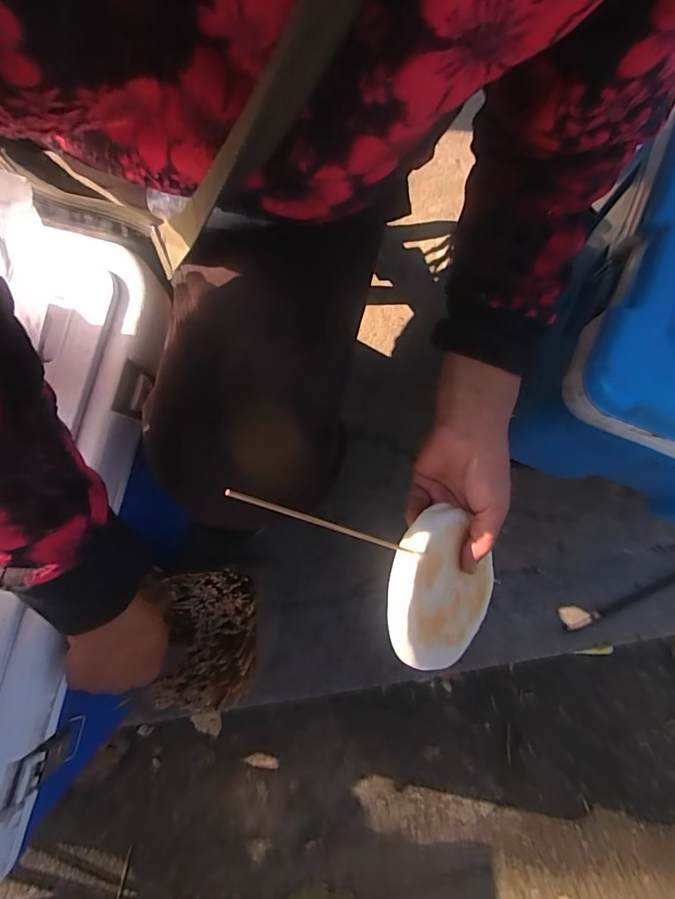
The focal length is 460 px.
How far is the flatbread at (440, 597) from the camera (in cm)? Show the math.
Endpoints: (460, 508), (419, 671)
True span ≈ 12.5 cm
Apparent span = sqrt((460 - 419)^2 + (671 - 508)^2) = 168 px
Depth = focal length * true span / apparent span = 460 * 12.5 / 168 = 34.2 cm
